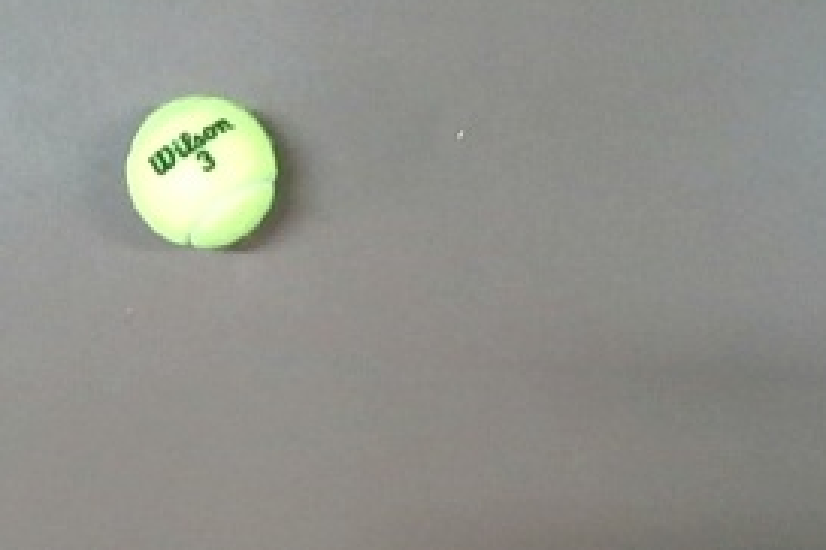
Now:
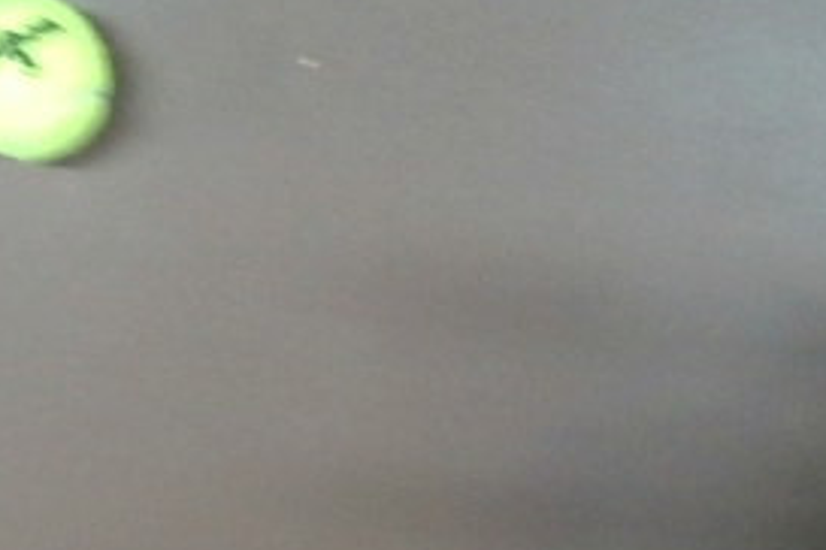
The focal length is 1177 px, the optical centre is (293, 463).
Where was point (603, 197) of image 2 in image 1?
[758, 233]
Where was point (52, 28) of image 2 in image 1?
[225, 127]
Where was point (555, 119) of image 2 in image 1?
[703, 163]
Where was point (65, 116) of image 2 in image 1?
[239, 204]
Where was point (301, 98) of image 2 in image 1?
[455, 168]
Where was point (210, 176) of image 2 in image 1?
[375, 248]
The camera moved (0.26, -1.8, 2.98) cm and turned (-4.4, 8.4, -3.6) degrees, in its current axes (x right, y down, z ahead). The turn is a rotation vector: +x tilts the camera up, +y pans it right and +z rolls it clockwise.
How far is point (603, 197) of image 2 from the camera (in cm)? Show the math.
In image 1: (758, 233)
Lens distortion: small
Without the rotation = (758, 233) rotated by (4.4, -8.4, 3.6) degrees = (590, 174)
Disparity in y = 174 - 197 = -23 px
Pixels from centre = 174 - 463 = -289 px
Depth = (focal length * move down - pixels from centre * move ahead) / disparity = (1177 * (-1.8) - (-289) * 2.98) / (-23) = (-2118.6 - (-861.22)) / (-23) = -1257.38 / (-23) = 54.7 cm
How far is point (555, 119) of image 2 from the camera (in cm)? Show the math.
In image 1: (703, 163)
Lens distortion: small
Without the rotation = (703, 163) rotated by (4.4, -8.4, 3.6) degrees = (544, 100)
Disparity in y = 100 - 119 = -19 px
Pixels from centre = 100 - 463 = -363 px
Depth = (focal length * move down - pixels from centre * move ahead) / disparity = (1177 * (-1.8) - (-363) * 2.98) / (-19) = (-2118.6 - (-1081.74)) / (-19) = -1036.86 / (-19) = 54.6 cm
